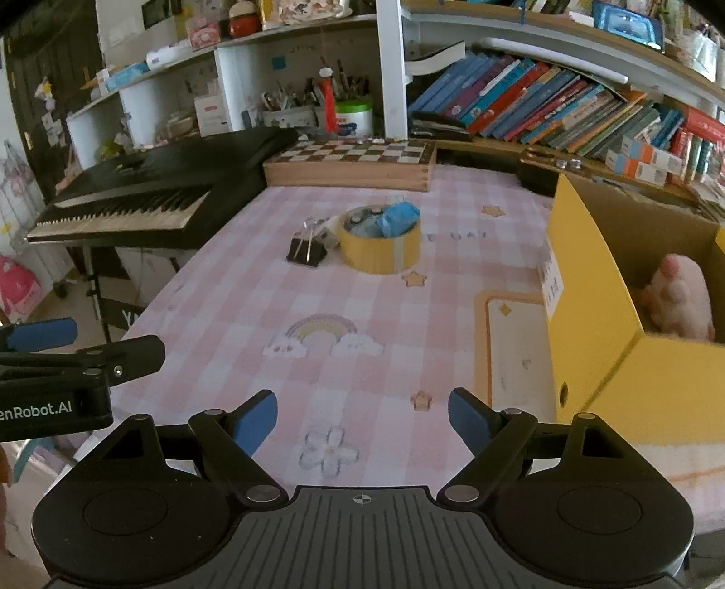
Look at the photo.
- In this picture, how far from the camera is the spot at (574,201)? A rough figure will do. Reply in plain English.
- It's 23 cm away.
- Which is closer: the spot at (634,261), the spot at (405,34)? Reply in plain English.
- The nearer one is the spot at (634,261).
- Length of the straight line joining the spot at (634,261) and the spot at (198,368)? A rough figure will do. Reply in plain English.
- Just about 47 cm.
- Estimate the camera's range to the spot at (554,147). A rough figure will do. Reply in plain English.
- About 57 cm.
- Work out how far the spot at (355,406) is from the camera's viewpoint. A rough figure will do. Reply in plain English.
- Its depth is about 24 cm.
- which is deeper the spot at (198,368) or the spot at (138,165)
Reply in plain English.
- The spot at (138,165) is further.
